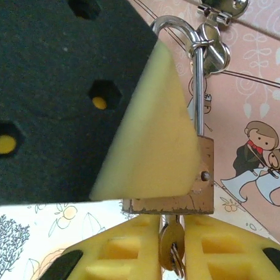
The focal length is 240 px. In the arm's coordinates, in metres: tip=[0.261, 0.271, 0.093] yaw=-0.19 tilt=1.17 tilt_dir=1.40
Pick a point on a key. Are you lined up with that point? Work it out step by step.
Key: at (172, 246)
Where the gripper would land if lowered straight down: (171, 223)
Error right in the image ≈ 0.001 m
Error up in the image ≈ -0.011 m
Image right, in the arm's axes = (cos(yaw), sin(yaw)) = (cos(-0.19), sin(-0.19)) = (0.982, -0.189)
Image up, in the arm's axes = (-sin(yaw), cos(yaw)) = (0.189, 0.982)
Move = error right · image right + error up · image up = 0.001 · (0.982, -0.189) + (-0.011) · (0.189, 0.982) = (-0.001, -0.011) m
Goal = tip + move = (0.261, 0.271) + (-0.001, -0.011) = (0.260, 0.260) m
Length of the move = √((-0.001)² + (-0.011)²) = 0.011 m
Lined up (within 0.02 m)? 0.011 < 0.02, so yes
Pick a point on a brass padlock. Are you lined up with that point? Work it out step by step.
Brass padlock: at (203, 170)
Where the gripper would land if lowered straight down: (171, 223)
Error right in the image ≈ 0.013 m
Error up in the image ≈ 0.008 m
Image right, in the arm's axes = (cos(yaw), sin(yaw)) = (cos(-0.19), sin(-0.19)) = (0.982, -0.189)
Image up, in the arm's axes = (-sin(yaw), cos(yaw)) = (0.189, 0.982)
Move = error right · image right + error up · image up = 0.013 · (0.982, -0.189) + 0.008 · (0.189, 0.982) = (0.014, 0.005) m
Goal = tip + move = (0.261, 0.271) + (0.014, 0.005) = (0.275, 0.276) m
Length of the move = √(0.014² + 0.005²) = 0.015 m
Lined up (within 0.02 m)? 0.015 < 0.02, so yes
